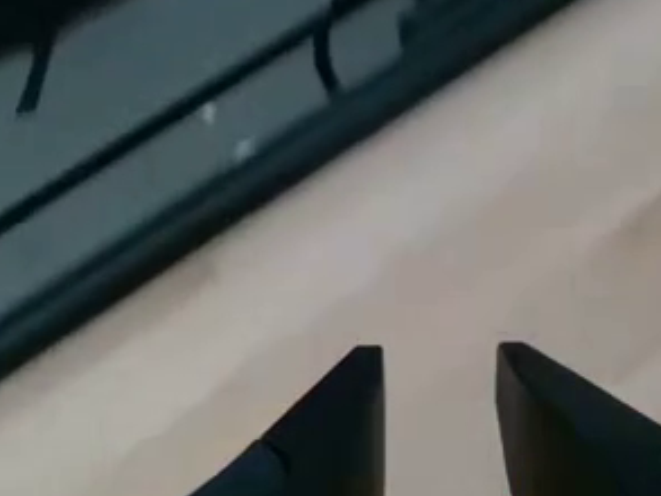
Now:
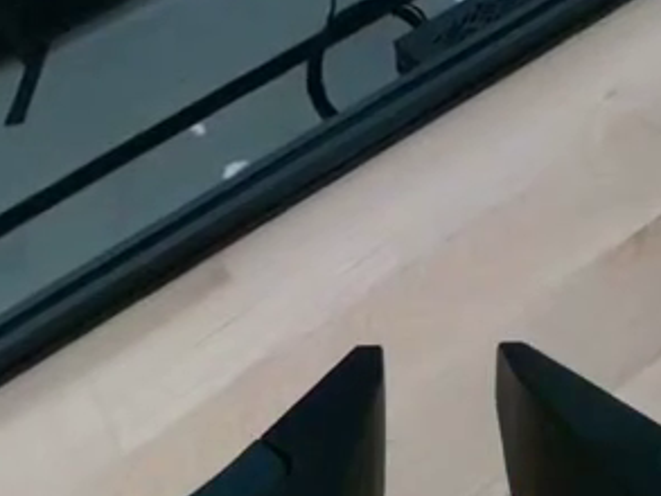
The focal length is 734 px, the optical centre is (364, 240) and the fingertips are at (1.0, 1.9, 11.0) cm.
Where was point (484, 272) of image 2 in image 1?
[483, 258]
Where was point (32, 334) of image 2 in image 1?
[37, 327]
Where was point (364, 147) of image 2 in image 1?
[368, 122]
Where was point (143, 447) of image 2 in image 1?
[141, 445]
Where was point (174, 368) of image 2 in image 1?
[172, 361]
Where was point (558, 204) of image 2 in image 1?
[556, 185]
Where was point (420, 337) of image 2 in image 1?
[420, 326]
